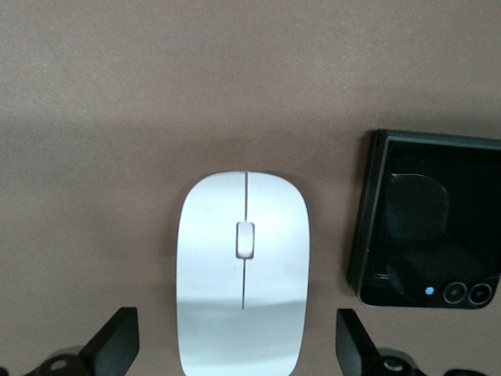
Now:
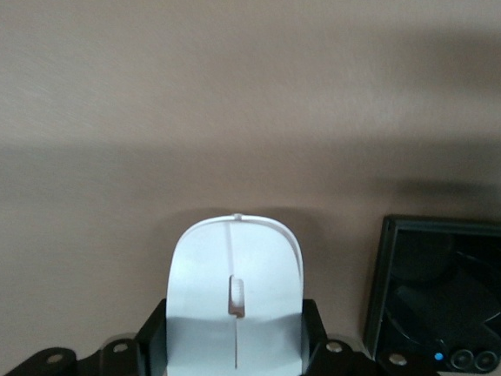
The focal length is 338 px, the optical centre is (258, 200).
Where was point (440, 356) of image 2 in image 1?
[431, 290]
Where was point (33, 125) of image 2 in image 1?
out of view
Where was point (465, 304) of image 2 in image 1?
[461, 230]
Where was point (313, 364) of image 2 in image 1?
on the gripper
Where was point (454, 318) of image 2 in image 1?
[448, 247]
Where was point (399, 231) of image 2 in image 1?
[391, 142]
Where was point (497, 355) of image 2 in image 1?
[493, 287]
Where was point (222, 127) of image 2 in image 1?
[179, 17]
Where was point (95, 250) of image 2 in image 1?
[30, 172]
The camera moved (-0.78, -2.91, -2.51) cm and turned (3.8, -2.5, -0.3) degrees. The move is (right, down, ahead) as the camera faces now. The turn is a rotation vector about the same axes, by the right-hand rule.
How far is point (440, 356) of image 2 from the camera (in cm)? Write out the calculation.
Same point in image 1: (431, 290)
Lens distortion: small
With the camera's turn undone = (431, 290) rotated by (-3.8, 2.5, 0.3) degrees = (453, 318)
Shift in y = 318 - 356 = -38 px
Pixels from centre = 318 - 200 = 118 px
Depth = (focal length * move down - pixels from centre * move ahead) / shift = (338 * (-2.91) - 118 * (-2.51)) / (-38) = (-983.58 - (-296.18)) / (-38) = -687.4 / (-38) = 18.1 cm
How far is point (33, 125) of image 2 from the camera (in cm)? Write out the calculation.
Same point in image 1: out of view, so can't triangulate
Depth ≈ 16.4 cm
